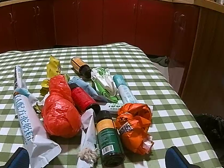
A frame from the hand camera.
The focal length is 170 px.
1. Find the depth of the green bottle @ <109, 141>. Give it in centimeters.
16.2 cm
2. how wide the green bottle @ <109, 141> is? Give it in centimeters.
2.4 cm
